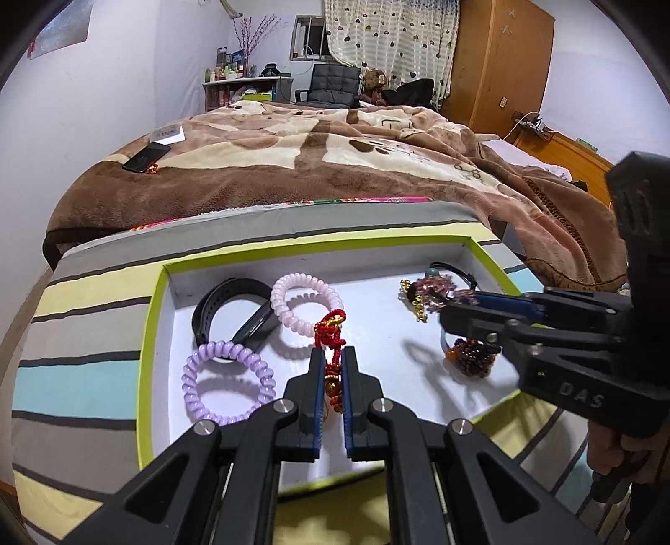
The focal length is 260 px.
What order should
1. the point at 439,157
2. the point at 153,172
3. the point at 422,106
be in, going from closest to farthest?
1. the point at 153,172
2. the point at 439,157
3. the point at 422,106

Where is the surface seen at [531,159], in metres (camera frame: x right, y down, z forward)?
(1.128, -0.722, 0.990)

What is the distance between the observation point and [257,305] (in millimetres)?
182

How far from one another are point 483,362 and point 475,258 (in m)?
0.12

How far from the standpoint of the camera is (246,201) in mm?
406

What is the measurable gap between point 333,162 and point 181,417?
0.62 m

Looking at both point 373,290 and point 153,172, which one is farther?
point 153,172

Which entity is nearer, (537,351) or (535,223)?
(537,351)

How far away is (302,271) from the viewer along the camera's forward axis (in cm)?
19.8

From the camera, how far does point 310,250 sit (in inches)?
7.57

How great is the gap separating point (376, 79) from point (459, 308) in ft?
7.92

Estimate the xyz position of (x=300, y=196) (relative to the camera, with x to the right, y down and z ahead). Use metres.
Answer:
(-0.052, -0.155, 0.417)

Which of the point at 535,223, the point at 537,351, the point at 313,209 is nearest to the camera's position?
the point at 537,351

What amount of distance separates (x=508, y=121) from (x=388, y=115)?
103.8 centimetres

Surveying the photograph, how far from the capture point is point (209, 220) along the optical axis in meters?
0.25

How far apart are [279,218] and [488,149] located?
4.495 feet

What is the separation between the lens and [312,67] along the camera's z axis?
176.8 centimetres

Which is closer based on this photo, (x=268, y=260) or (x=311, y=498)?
(x=311, y=498)

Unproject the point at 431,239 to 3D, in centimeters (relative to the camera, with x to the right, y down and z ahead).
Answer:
(9.1, -4.5, 22.2)

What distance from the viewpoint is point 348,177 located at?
52.2cm

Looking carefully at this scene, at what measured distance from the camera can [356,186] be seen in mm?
511

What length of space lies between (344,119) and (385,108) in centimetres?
33.1

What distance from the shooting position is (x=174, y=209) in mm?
397
